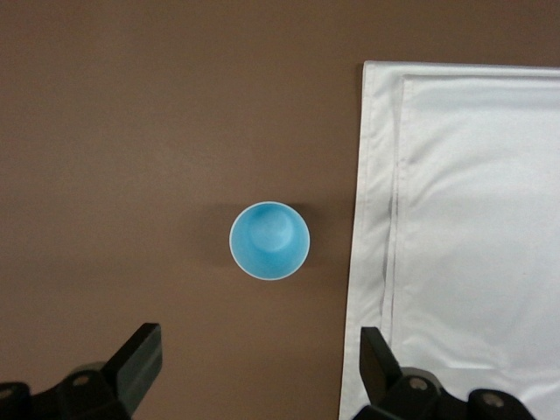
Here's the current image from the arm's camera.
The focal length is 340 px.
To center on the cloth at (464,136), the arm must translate right.
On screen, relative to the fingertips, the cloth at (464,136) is higher.
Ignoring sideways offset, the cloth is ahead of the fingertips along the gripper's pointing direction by 24.9 cm.
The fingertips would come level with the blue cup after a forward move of 24.5 cm.
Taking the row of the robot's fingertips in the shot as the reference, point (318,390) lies below it.
